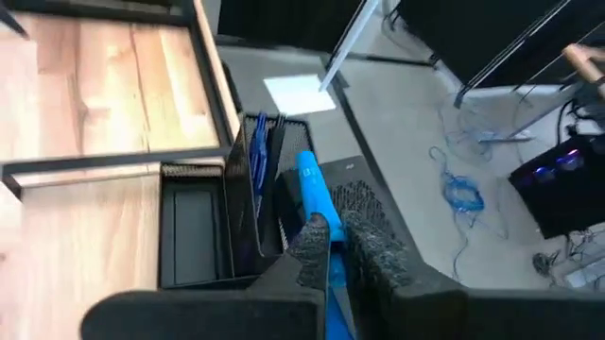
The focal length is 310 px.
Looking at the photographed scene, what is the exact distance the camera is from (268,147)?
22.6 cm

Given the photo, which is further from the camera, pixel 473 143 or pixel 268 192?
pixel 473 143

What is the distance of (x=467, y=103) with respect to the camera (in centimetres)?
231.3

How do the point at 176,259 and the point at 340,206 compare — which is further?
the point at 340,206

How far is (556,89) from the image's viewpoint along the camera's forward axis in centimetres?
316.5

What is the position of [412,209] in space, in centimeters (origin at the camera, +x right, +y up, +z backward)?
(55.1, -19.2, -153.9)

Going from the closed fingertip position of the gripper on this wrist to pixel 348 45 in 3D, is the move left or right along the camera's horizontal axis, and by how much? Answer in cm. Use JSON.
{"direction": "right", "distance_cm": 21.6}

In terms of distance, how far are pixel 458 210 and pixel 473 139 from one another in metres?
0.69

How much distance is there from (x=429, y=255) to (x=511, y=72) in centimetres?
182.7

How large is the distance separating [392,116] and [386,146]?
280mm

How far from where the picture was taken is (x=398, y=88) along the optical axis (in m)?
2.08

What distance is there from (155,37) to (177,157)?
1.329 ft

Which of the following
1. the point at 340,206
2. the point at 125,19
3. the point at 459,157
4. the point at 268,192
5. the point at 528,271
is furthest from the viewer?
the point at 459,157

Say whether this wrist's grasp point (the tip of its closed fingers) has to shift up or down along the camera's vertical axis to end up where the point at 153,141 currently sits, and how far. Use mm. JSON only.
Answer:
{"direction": "up", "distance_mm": 63}

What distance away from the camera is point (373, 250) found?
0.07 m

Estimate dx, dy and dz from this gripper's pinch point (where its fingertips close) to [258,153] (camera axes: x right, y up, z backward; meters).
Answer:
(-0.043, 0.031, -0.113)

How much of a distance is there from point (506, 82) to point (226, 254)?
296.1 cm

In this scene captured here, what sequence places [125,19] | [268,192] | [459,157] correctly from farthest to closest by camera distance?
[459,157] → [125,19] → [268,192]

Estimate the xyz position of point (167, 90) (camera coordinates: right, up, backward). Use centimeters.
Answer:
(-22.6, 13.5, -50.4)

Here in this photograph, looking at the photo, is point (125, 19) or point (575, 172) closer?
point (125, 19)

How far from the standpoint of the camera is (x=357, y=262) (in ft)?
0.25

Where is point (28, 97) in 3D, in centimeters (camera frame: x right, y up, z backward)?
(-37.7, 10.1, -41.4)

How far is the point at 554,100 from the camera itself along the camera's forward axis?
2.08m

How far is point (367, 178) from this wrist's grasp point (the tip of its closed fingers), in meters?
0.68

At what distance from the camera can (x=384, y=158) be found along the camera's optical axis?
166.5 cm

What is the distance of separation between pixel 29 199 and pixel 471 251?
1.73m

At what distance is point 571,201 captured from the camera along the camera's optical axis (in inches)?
68.00
